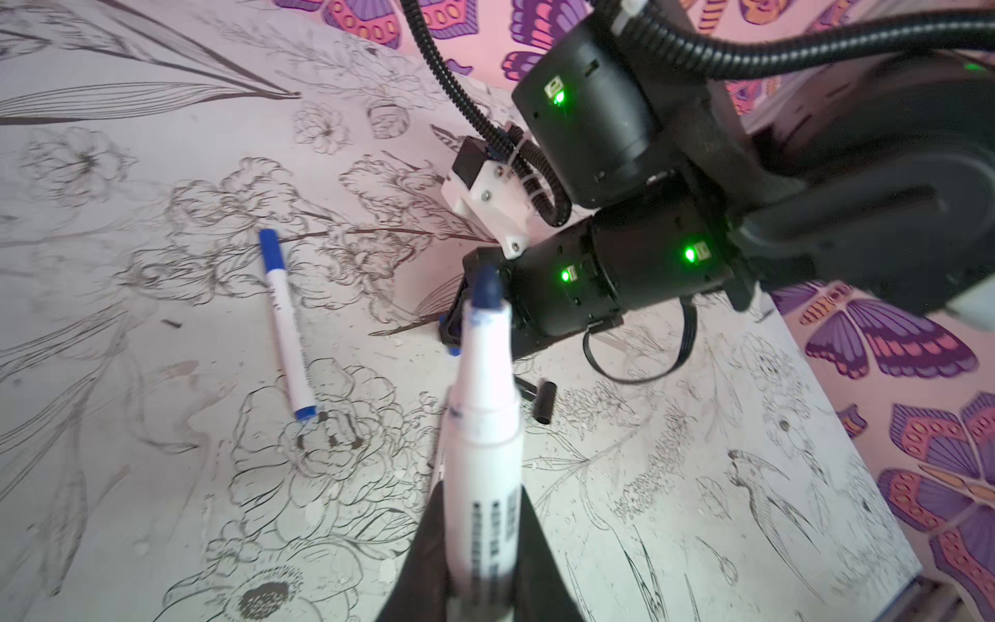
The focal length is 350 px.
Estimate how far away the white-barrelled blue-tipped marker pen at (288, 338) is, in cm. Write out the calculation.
Physical span ≈ 13.7 cm
Edge pixels: (263, 229), (307, 418)
Span in the image = sqrt((307 - 263)^2 + (418 - 229)^2) = 194 px
Depth = focal length * physical span / span in the image = 350 * 13.7 / 194 = 24.7 cm
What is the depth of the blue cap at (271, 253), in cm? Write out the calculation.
Physical span ≈ 3.3 cm
Edge pixels: (265, 228), (275, 269)
Span in the image = sqrt((275 - 265)^2 + (269 - 228)^2) = 42 px
Depth = focal length * physical span / span in the image = 350 * 3.3 / 42 = 27.5 cm
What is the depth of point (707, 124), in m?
0.131
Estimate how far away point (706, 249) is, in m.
0.149
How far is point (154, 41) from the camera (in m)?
0.306
